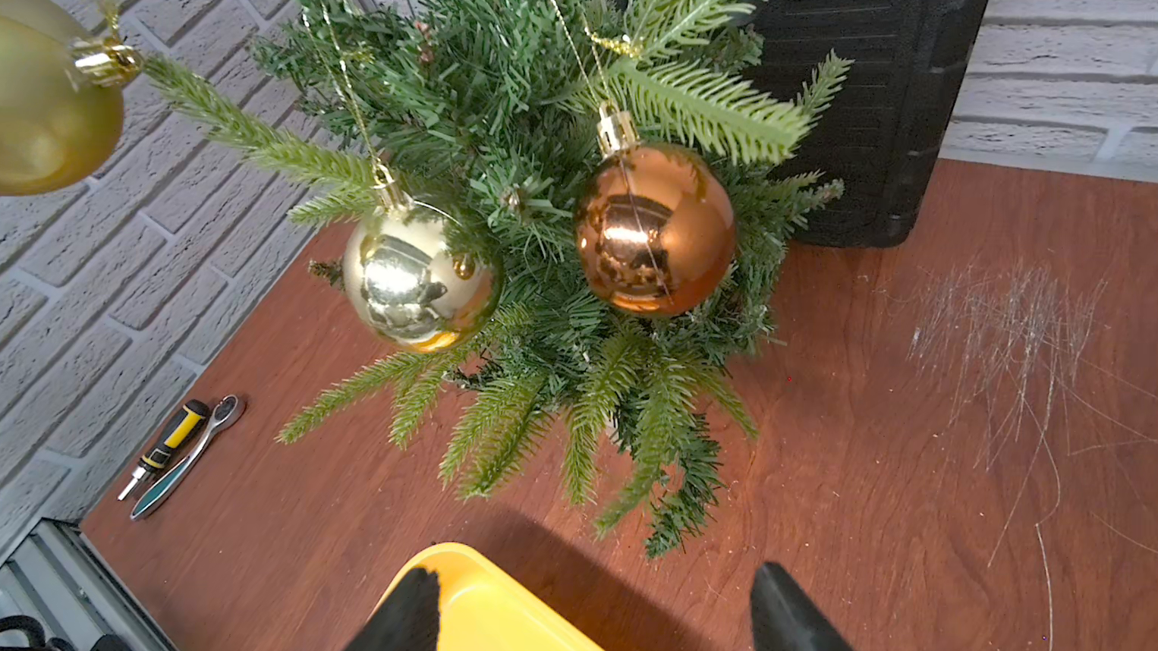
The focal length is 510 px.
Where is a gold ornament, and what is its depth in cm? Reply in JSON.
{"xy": [421, 291], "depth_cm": 17.8}
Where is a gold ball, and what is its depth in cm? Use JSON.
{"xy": [654, 212], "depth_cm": 13.7}
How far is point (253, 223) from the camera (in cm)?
74.4
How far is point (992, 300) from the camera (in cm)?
42.7
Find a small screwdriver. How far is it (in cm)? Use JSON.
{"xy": [189, 418], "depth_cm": 59.8}
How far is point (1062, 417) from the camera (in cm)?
37.1
